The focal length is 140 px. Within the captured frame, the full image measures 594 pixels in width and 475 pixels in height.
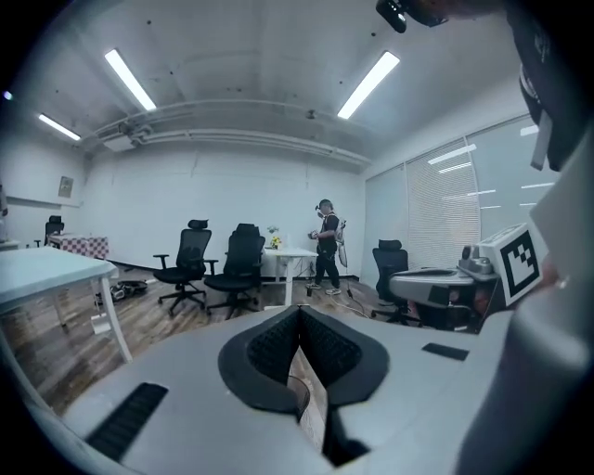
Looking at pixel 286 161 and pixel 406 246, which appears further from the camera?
pixel 286 161

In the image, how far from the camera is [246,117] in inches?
90.47

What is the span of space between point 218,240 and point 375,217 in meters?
3.175

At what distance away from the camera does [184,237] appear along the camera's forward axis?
5.448 ft

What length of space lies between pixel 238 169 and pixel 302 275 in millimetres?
2560

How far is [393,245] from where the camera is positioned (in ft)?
5.678

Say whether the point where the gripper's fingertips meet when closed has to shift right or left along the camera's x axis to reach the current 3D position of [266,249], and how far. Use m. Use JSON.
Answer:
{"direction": "left", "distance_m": 0.429}

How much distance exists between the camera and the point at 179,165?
2.207m

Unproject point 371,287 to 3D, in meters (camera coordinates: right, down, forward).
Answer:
(1.513, 1.036, 2.603)

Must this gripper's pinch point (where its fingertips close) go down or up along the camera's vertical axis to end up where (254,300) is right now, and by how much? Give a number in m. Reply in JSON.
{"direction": "down", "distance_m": 0.790}

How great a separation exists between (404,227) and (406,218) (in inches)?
6.19

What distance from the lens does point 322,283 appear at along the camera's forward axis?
9.000ft

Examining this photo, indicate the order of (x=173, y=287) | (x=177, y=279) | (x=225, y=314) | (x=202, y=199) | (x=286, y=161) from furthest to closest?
(x=286, y=161)
(x=202, y=199)
(x=173, y=287)
(x=225, y=314)
(x=177, y=279)

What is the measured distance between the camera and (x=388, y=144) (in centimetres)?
219.4

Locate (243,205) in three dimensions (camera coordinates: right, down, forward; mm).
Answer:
(-1061, -614, 2586)

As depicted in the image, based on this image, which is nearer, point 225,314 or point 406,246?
point 225,314

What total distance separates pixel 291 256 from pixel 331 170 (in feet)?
8.067

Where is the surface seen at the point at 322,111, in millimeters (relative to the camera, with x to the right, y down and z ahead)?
(381, -1971, 1749)

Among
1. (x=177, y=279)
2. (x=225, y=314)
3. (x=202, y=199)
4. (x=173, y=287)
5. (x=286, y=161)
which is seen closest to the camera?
(x=177, y=279)

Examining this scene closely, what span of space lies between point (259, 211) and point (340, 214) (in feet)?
5.704

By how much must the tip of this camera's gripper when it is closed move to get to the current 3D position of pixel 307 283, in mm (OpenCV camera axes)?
(182, 881, 2611)

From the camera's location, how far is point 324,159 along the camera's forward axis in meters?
2.984

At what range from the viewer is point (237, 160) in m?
2.533

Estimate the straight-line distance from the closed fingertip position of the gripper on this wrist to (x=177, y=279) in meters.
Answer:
1.738

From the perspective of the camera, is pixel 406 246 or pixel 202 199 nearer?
pixel 406 246

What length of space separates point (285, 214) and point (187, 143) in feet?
8.966

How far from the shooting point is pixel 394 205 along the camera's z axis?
7.087 ft
